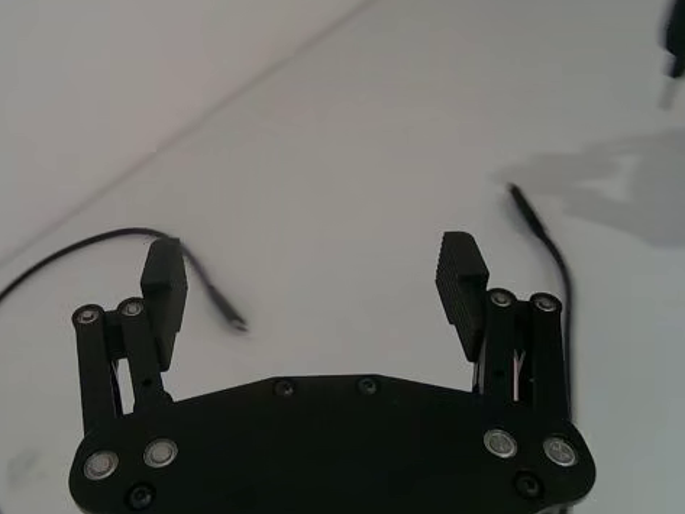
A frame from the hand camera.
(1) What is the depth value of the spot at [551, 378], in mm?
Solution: Approximately 137 millimetres.
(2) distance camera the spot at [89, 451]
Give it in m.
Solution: Roughly 0.102 metres from the viewpoint.
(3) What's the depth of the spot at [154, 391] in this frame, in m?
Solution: Somewhere near 0.129 metres.
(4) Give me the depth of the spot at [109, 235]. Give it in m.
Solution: Roughly 0.474 metres from the viewpoint.
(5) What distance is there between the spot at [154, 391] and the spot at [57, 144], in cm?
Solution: It's about 39.2 centimetres.
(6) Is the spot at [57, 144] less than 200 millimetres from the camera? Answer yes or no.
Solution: No.
